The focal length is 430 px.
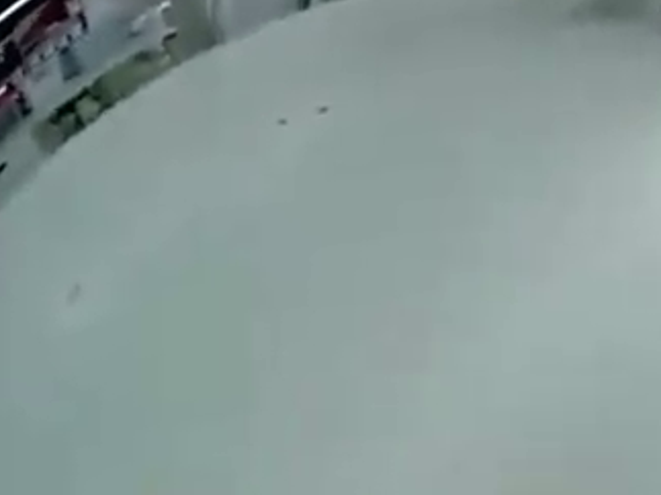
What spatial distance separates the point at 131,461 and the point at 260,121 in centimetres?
29.4

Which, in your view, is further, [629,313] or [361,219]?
[361,219]

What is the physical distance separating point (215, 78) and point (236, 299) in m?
0.463

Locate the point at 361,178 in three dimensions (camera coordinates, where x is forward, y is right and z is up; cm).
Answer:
(26.1, 1.7, 4.1)

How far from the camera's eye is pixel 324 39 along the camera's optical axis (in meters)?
0.575

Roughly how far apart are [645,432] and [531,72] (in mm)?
332

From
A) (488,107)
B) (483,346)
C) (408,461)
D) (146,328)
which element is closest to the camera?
(408,461)

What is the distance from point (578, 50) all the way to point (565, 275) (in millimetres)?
350

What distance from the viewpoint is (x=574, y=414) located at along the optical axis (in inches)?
4.80

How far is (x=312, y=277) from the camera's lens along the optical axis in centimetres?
21.0

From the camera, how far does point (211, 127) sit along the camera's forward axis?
1.362ft

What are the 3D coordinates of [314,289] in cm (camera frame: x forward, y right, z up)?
(20.3, -0.8, -1.9)

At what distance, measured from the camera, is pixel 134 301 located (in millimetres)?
247

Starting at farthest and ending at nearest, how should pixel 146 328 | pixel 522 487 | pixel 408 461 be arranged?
pixel 146 328
pixel 408 461
pixel 522 487

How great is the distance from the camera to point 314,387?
0.537ft

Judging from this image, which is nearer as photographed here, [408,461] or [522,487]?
[522,487]

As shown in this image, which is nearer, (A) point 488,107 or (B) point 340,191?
(B) point 340,191

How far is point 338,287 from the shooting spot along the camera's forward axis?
0.199m

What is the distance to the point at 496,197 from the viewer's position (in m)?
0.216

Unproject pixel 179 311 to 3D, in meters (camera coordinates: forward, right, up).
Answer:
(0.225, -0.084, -0.029)

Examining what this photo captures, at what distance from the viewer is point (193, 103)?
0.512 meters

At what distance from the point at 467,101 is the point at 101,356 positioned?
30.1 centimetres

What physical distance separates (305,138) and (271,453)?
0.777ft
